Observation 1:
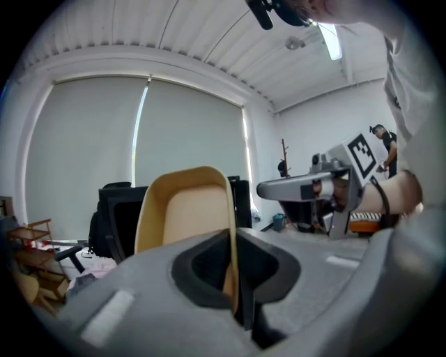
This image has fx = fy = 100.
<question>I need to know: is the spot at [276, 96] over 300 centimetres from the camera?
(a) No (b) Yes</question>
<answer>a</answer>
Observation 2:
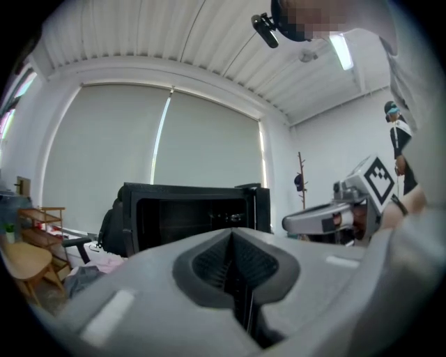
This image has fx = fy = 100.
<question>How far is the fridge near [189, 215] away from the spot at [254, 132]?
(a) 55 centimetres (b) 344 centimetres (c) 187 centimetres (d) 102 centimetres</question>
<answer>c</answer>
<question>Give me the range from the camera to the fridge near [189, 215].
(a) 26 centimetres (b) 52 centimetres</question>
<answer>b</answer>
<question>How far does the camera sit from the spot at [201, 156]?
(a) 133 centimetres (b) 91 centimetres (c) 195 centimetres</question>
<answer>a</answer>
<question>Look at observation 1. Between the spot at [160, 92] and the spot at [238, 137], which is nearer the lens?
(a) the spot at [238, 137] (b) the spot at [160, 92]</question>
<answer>b</answer>
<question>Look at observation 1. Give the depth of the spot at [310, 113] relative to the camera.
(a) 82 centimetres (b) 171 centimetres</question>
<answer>b</answer>
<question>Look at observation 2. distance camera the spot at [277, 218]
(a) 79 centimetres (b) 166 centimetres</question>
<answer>b</answer>
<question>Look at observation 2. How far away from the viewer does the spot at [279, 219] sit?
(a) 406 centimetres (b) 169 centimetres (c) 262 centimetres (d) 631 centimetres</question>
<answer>b</answer>
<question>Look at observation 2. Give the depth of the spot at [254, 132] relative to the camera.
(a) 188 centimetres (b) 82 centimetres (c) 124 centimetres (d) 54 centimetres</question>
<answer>a</answer>
